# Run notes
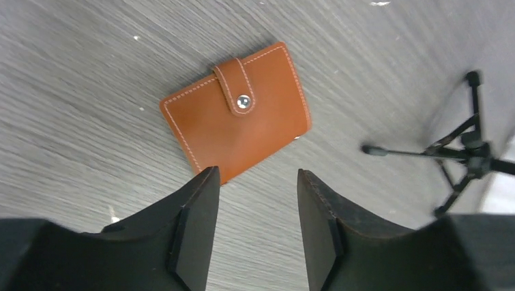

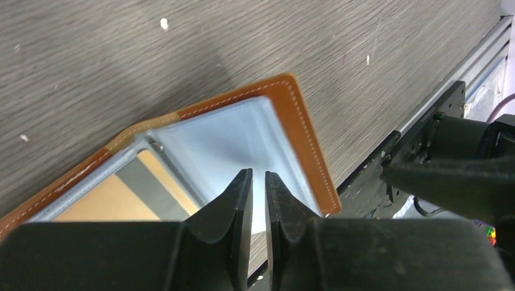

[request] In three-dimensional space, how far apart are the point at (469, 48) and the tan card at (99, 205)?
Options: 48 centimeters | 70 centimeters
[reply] 48 centimeters
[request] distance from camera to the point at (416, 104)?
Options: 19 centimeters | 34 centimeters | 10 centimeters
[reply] 34 centimeters
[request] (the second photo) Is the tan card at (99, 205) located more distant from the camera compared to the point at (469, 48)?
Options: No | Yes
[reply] No
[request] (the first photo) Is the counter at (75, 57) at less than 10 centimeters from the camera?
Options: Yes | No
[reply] No
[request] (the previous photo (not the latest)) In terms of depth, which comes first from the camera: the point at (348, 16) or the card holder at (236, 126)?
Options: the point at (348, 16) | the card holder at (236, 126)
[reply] the card holder at (236, 126)
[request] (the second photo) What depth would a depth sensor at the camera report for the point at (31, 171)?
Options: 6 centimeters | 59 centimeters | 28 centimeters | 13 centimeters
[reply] 13 centimeters
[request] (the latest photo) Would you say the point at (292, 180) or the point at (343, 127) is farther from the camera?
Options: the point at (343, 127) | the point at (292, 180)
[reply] the point at (343, 127)
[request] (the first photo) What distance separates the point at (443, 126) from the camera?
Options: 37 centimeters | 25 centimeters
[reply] 37 centimeters
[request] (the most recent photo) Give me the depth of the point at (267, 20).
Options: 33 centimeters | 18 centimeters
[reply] 18 centimeters
